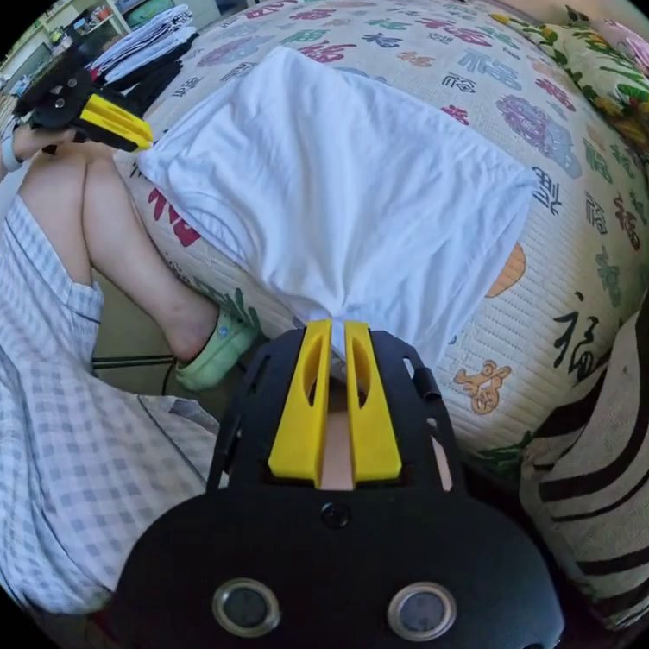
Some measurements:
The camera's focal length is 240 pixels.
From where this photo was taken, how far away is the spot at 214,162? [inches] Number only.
10.8

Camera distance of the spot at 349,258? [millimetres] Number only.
237

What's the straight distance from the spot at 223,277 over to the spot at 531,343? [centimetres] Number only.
37.2

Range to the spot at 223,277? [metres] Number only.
0.285

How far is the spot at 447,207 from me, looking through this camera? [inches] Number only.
9.2

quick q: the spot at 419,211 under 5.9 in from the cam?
no

